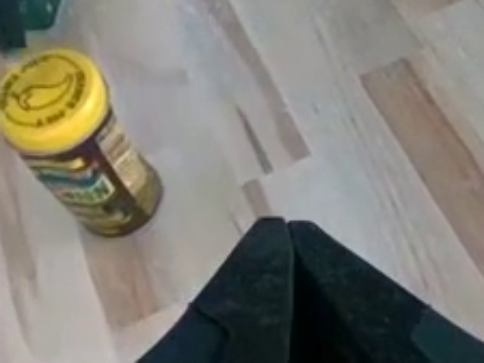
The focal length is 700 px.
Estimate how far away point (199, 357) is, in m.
0.063
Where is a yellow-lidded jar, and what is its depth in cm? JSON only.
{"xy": [52, 113], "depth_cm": 28.9}
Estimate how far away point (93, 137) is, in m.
0.298
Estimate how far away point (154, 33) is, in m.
0.445
